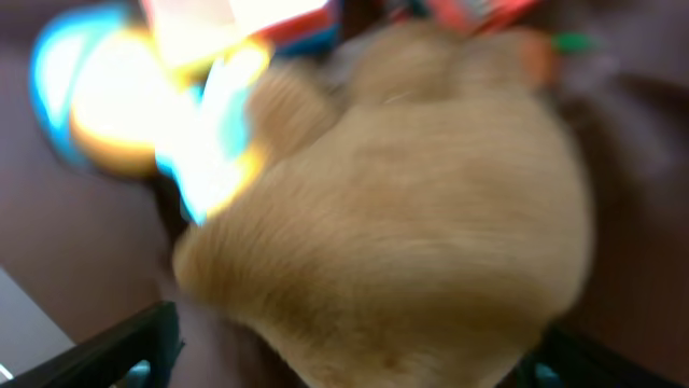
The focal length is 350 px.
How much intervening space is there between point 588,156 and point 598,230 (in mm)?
32

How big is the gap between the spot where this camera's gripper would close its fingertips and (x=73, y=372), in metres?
0.06

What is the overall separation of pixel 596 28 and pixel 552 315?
0.12 meters

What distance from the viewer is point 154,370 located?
8.4cm

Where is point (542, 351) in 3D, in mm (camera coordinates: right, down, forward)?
(45, 36, 79)

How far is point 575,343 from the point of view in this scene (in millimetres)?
70

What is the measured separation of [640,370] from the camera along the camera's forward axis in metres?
0.06

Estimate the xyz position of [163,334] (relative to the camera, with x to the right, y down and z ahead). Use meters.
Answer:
(-0.046, 0.035, 0.087)

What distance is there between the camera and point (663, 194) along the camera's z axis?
144mm

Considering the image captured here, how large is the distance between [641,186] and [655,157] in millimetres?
13

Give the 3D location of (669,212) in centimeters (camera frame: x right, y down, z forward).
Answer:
(13.6, 0.8, 14.5)

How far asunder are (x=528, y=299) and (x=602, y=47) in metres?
0.11

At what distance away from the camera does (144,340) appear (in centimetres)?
7.9

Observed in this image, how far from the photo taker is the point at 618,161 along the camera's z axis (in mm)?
142

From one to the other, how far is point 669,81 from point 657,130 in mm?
19

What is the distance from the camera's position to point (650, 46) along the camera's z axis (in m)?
0.13

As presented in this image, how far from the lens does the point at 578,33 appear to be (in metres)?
0.13

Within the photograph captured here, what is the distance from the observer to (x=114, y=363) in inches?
2.73

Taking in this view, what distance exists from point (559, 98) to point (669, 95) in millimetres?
42
